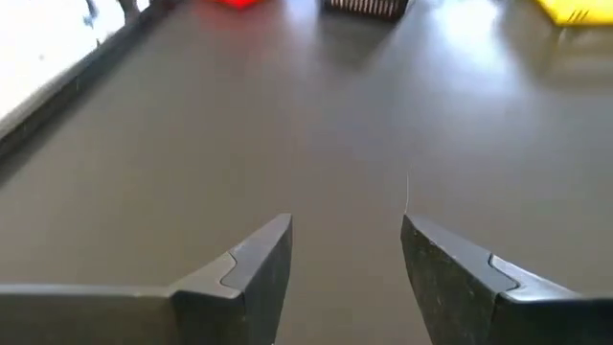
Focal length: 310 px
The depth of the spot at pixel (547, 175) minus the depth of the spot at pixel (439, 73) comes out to -0.09 metres.
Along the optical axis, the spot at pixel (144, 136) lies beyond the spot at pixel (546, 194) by 0.07 metres.
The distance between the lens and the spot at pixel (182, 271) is 0.22 metres.
